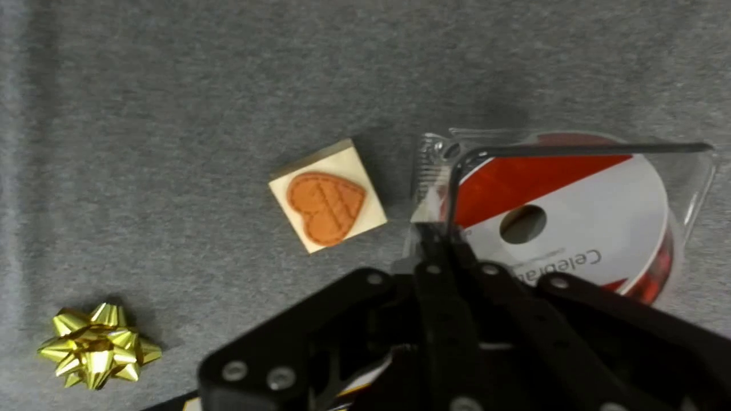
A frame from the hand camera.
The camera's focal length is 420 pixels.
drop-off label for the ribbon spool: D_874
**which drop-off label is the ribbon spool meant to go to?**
D_874

**Find the depth of the spot at [338, 85]. Answer in a sentence.**
The distance between the lens and the spot at [338, 85] is 226 millimeters.

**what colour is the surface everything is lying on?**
mottled grey

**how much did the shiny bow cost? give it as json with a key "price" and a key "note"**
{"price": null, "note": "can't tell the price from the photo"}

**The gold bow @ [100, 347] and the wooden stamp @ [328, 196]: which one is nearer to the camera? Answer in a sentence.**
Of the gold bow @ [100, 347] and the wooden stamp @ [328, 196], the one in front from the camera's view is the wooden stamp.

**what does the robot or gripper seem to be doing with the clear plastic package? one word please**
grasping

**How far from the camera would you say the spot at [676, 85] is? Answer in a sentence.**
Measured from the camera, the spot at [676, 85] is 243 millimeters away.

**the depth at the spot at [61, 296]? Answer in a sentence.**
From the viewpoint of this photo, the spot at [61, 296] is 273 millimeters away.

